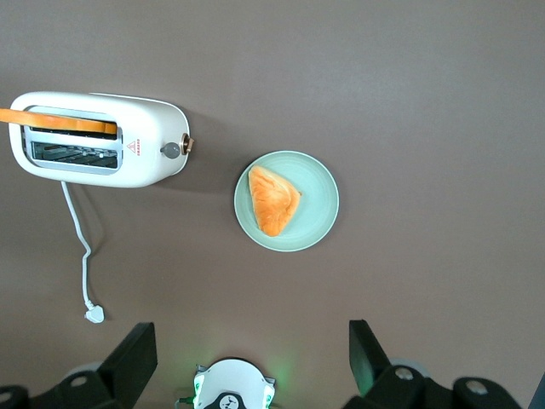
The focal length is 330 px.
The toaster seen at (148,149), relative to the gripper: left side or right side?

Pretty sure it's left.

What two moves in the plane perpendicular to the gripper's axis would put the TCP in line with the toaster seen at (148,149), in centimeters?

Move the gripper 17.6 centimeters left and 9.2 centimeters up.

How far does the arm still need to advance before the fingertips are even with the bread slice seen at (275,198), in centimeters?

About 44.7 centimeters, forward only.

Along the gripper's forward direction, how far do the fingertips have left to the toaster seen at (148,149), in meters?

Looks like 0.330 meters.

